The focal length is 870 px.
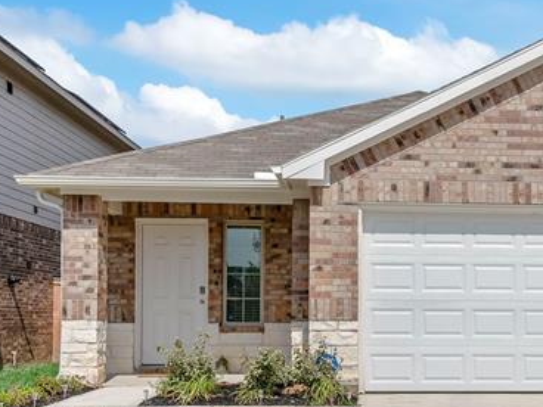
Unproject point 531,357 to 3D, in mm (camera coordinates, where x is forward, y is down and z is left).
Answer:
(11128, 2023, -3435)

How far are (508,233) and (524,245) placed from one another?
0.88ft

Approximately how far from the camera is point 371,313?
37.8ft

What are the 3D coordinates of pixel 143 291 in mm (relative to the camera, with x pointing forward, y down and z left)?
(14653, 1439, 1981)

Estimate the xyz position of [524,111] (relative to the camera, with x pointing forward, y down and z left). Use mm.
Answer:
(11416, -1242, -3334)

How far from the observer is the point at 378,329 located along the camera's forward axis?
37.6 feet

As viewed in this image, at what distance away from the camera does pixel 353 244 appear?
1160 centimetres

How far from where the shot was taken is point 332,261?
11598mm

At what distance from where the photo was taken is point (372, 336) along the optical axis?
11.5m

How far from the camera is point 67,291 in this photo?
13.4m

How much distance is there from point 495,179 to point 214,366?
509 centimetres

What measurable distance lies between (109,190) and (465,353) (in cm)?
567

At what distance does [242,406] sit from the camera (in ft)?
34.9

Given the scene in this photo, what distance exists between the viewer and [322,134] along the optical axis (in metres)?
15.6

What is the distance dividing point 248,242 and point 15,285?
5760mm

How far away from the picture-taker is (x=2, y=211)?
17624 mm
